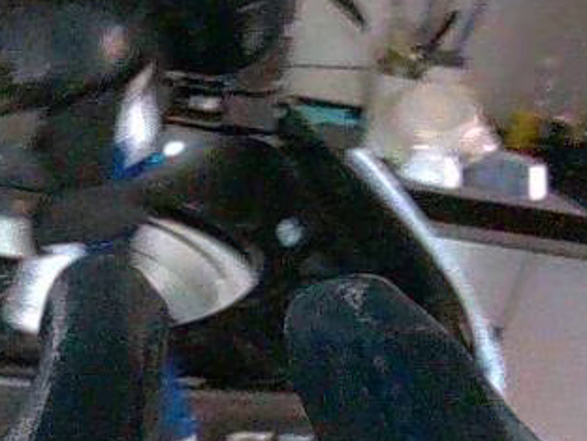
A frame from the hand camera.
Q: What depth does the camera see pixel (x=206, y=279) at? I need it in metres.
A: 0.627
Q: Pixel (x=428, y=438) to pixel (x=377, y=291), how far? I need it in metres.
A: 0.035
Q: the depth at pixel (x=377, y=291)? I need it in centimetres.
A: 10.2
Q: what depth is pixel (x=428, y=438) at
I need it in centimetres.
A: 6.9
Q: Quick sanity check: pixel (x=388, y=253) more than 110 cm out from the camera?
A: no
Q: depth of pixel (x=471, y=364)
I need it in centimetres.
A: 8.2
